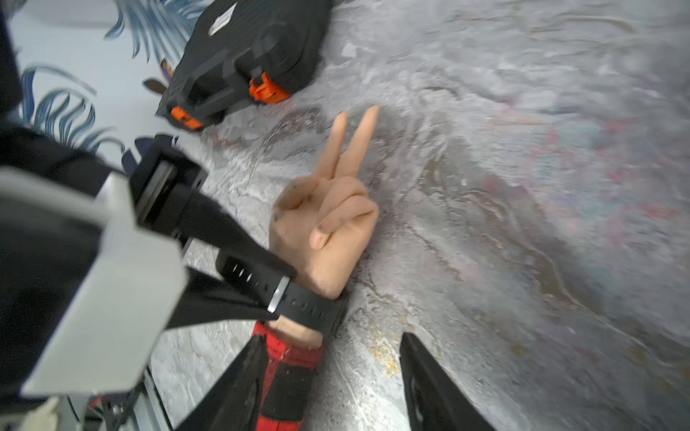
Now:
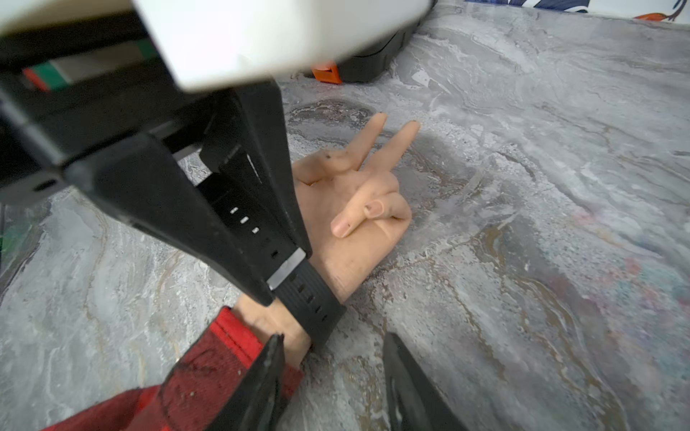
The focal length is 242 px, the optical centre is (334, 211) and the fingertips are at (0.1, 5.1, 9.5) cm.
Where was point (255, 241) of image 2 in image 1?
[252, 284]
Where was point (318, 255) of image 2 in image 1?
[304, 270]
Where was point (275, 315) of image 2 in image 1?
[286, 321]
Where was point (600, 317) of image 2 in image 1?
[528, 197]
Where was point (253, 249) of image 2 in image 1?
[253, 289]
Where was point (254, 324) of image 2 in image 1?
[276, 328]
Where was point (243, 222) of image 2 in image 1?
[240, 275]
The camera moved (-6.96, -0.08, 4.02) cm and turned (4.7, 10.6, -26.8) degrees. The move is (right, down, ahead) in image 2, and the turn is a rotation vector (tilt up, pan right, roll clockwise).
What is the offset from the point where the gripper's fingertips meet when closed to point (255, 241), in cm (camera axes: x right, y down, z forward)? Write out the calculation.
In image 1: (252, 284)
Lens distortion: small
Corrected for the turn = (252, 284) rotated by (-4.7, -10.6, 26.8) degrees = (164, 252)
Parallax in x = 164 - 255 = -91 px
Pixels from centre = 164 - 334 = -170 px
Depth = (focal length * move right - pixels from centre * move ahead) / parallax = (242 * (-6.96) - (-170) * 4.02) / (-91) = (-1684.32 - (-683.4)) / (-91) = -1000.92 / (-91) = 11.0 cm
Right of the camera = (x - centre x) * depth / focal length = (255 - 334) * 11.0 / 242 = -3.6 cm
Down from the camera = (y - centre y) * depth / focal length = (241 - 211) * 11.0 / 242 = 1.4 cm
Offset = (right, down, depth) - fingertips = (-3.6, 1.4, 11.0) - (0.1, 5.1, 9.5) = (-3.7, -3.7, 1.5) cm
Between the fingers? no
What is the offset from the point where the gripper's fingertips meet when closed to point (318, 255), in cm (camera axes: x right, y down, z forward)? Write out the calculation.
In image 1: (304, 270)
Lens distortion: small
Corrected for the turn = (304, 270) rotated by (-4.7, -10.6, 26.8) degrees = (227, 262)
Parallax in x = 227 - 318 = -91 px
Pixels from centre = 227 - 334 = -107 px
Depth = (focal length * move right - pixels from centre * move ahead) / parallax = (242 * (-6.96) - (-107) * 4.02) / (-91) = (-1684.32 - (-430.14)) / (-91) = -1254.18 / (-91) = 13.8 cm
Right of the camera ≈ -0.9 cm
Down from the camera ≈ 2.3 cm
Offset = (right, down, depth) - fingertips = (-0.9, 2.3, 13.8) - (0.1, 5.1, 9.5) = (-1.0, -2.8, 4.3) cm
Between the fingers? no
